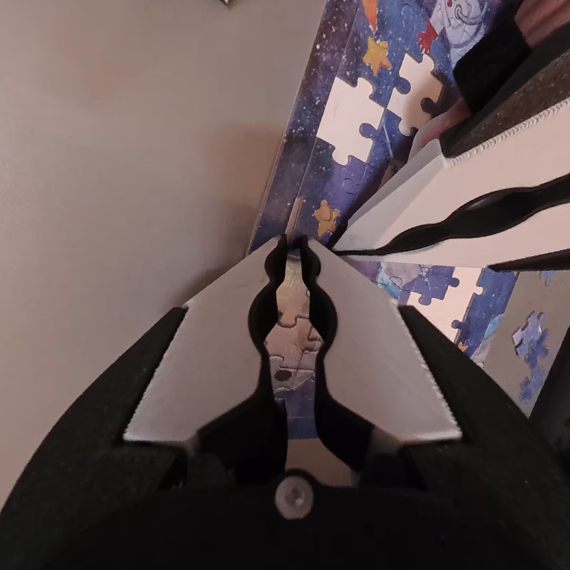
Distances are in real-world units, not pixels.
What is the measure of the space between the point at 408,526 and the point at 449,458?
17 mm

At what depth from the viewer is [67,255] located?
122 mm

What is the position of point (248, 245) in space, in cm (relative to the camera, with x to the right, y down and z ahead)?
(-1.5, -1.7, 15.0)

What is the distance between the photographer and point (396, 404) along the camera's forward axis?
0.228ft

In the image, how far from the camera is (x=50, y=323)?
0.413 ft

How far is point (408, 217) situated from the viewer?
129 millimetres

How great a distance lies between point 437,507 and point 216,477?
34mm

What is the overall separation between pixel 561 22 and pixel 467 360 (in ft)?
0.433

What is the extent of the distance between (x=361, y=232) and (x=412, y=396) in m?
0.087

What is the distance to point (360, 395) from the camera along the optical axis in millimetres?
71

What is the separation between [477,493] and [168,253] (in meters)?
0.120

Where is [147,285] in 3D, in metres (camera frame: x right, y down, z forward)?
(-0.052, 0.000, 0.137)

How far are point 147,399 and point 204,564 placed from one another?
0.111ft

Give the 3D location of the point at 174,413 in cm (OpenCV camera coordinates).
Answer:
(-2.1, 2.5, 6.9)

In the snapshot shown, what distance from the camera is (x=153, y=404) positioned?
0.071 meters

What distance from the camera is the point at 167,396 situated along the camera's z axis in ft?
0.239

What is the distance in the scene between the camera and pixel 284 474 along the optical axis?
19.5cm

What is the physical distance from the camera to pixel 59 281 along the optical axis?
123mm
